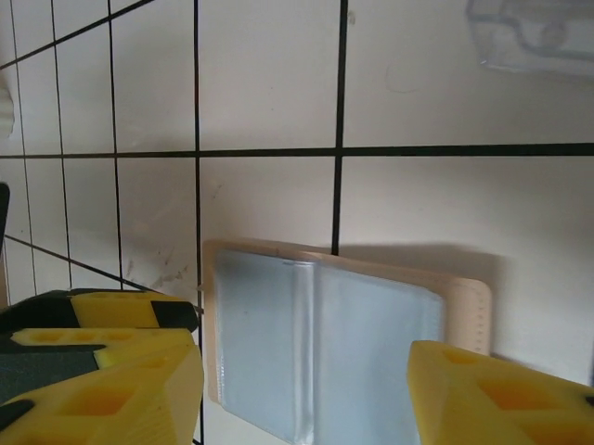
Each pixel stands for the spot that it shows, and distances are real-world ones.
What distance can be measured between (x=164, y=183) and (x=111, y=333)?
12.9 centimetres

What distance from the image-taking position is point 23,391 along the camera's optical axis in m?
0.116

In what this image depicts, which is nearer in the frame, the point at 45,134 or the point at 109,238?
the point at 109,238

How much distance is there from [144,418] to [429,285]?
4.54 inches

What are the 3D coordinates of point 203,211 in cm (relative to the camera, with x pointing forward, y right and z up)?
(22.5, -5.7, 0.9)

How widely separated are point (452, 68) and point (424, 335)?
0.099m

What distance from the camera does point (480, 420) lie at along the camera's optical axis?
5.8cm

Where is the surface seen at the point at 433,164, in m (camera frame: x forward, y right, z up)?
(0.140, 0.053, 0.024)

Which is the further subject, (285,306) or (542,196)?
(285,306)

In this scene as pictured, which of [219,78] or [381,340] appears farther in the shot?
[219,78]

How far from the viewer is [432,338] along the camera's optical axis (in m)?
0.137

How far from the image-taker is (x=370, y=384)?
153 millimetres

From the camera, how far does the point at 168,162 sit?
241 millimetres

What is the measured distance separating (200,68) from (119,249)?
16.3 centimetres

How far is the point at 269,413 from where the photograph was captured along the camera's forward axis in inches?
7.72

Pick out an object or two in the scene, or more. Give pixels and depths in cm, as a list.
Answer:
- card holder [326,343]: 16.6 cm
- tray [534,32]: 11.6 cm

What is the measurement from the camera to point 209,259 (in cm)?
22.6

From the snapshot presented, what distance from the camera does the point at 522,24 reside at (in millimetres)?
117
